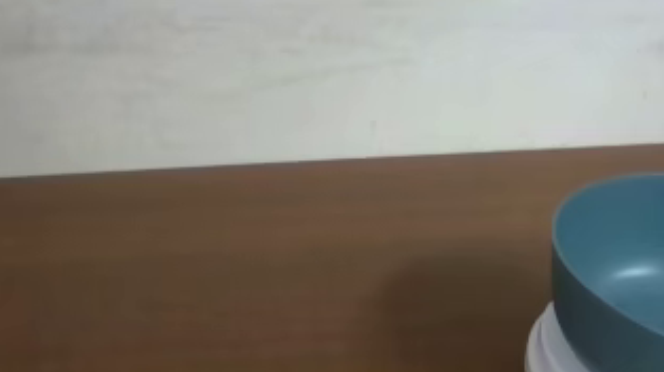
1. What distance separates the point at (453, 275) from the camera (centimeters)? Tell me briefly.
The point at (453, 275) is at a depth of 50.2 cm.
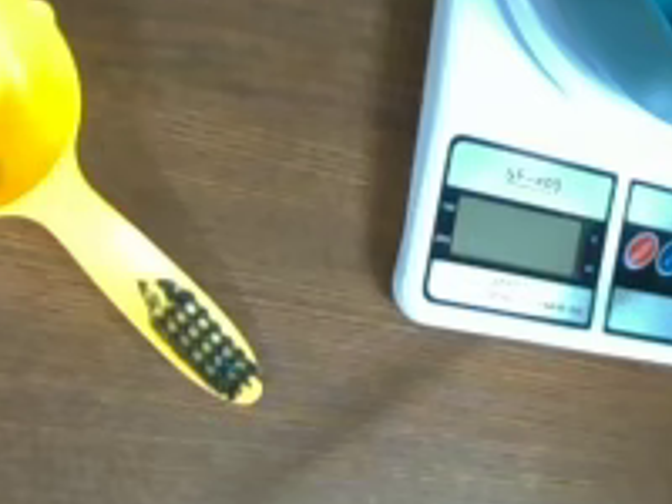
2. What distance separates the point at (613, 378) from the camera (centimeters)? Tell me briefly.
The point at (613, 378) is at a depth of 40.2 cm.
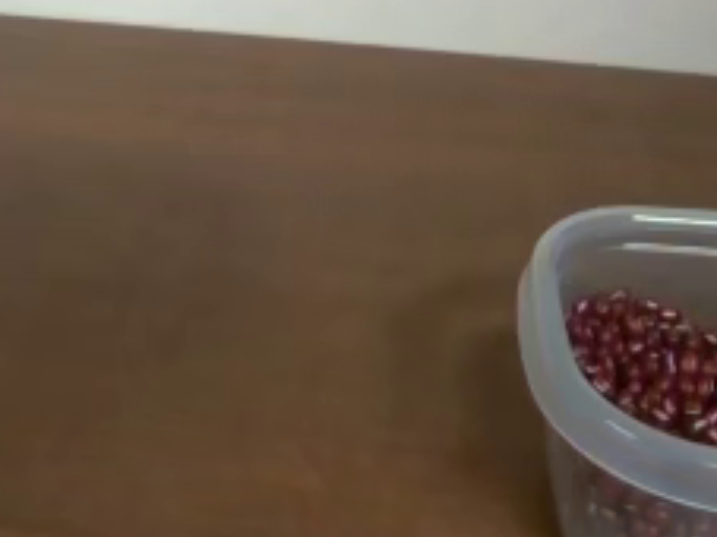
3. What distance separates the point at (225, 39) from the camera (centimeters)? Tell me briefly.
The point at (225, 39) is at a depth of 61.2 cm.
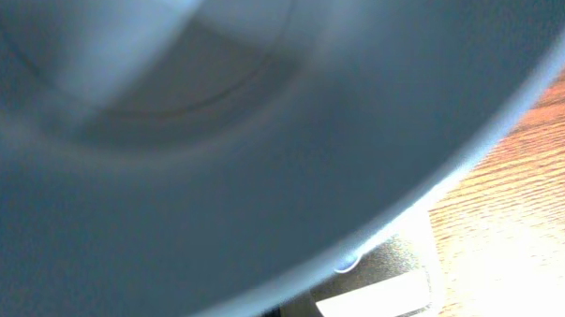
4. What distance separates the blurred bowl at (214, 130) from the camera (centimeters)? Tell me briefly.
The blurred bowl at (214, 130) is at a depth of 9.0 cm.
